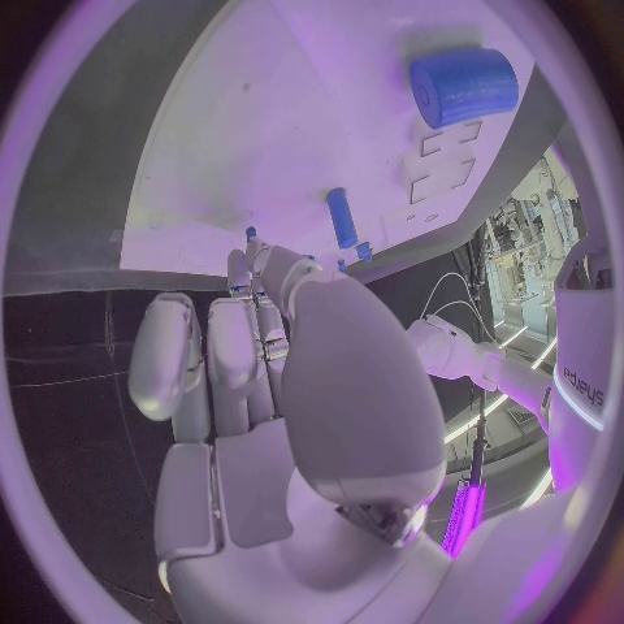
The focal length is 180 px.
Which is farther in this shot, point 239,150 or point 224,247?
point 224,247

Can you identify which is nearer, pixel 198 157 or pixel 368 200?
pixel 198 157

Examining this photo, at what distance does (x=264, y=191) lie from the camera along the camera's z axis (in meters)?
0.121

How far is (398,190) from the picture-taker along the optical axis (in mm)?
153

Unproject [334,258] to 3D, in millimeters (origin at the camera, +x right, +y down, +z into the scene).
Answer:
(55, -81, 324)

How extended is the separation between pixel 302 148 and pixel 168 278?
0.715ft

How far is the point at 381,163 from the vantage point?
117mm

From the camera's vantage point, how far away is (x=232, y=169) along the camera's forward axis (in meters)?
0.093

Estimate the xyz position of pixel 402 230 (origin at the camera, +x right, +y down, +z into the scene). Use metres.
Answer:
(0.160, -0.107, 0.254)

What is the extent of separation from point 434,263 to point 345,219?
2.404 feet

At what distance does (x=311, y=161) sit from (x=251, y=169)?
0.041 m

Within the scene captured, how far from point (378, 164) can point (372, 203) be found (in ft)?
0.173

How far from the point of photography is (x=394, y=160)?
0.378 ft

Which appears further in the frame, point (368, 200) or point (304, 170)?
point (368, 200)

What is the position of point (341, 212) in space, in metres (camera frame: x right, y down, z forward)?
(0.027, -0.061, 0.125)

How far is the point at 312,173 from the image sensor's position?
117mm

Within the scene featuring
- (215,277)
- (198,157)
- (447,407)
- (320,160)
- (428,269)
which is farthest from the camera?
(447,407)

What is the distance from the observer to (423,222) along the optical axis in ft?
0.778

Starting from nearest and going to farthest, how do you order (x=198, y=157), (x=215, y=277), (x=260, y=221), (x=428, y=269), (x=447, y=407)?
1. (x=198, y=157)
2. (x=260, y=221)
3. (x=215, y=277)
4. (x=428, y=269)
5. (x=447, y=407)

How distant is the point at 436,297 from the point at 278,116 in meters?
0.807

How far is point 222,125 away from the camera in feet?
0.214

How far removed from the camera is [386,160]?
4.51 inches
